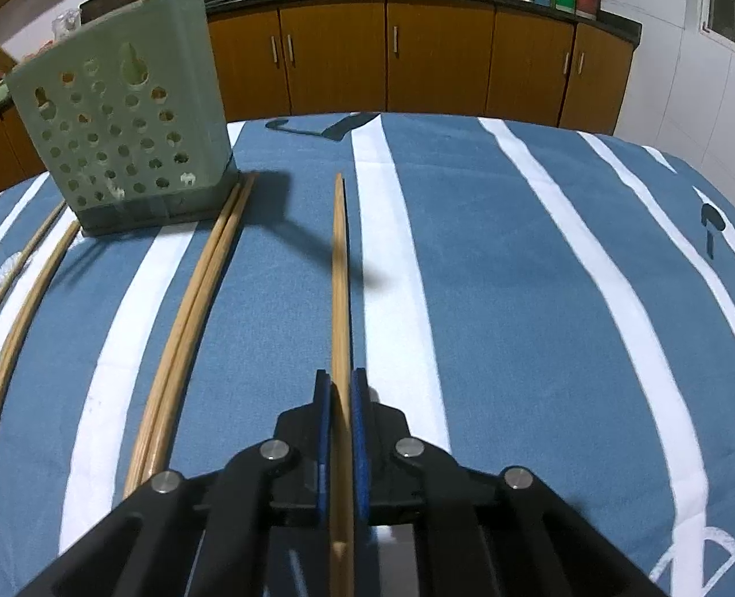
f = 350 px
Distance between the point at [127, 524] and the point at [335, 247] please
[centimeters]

approximately 15.5 centimeters

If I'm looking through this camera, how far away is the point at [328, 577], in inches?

approximately 3.4 inches

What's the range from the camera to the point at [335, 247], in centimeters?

approximately 18.1 centimeters

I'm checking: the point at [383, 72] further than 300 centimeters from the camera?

nope

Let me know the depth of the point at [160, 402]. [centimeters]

approximately 12.0 centimeters

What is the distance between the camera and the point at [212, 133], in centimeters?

approximately 17.3 centimeters

